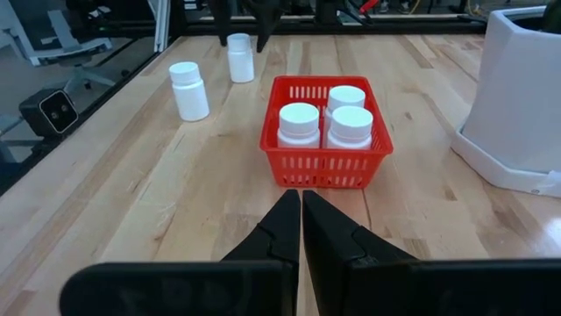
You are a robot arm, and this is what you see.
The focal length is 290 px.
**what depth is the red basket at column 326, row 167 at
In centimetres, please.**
25.3 centimetres.

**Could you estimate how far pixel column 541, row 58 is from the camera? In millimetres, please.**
212 millimetres.

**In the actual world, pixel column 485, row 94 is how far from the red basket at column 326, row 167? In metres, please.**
0.164 metres.

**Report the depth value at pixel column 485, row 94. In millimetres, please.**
262 millimetres.

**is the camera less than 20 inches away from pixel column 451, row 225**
Yes.

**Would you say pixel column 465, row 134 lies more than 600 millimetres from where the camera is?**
No.

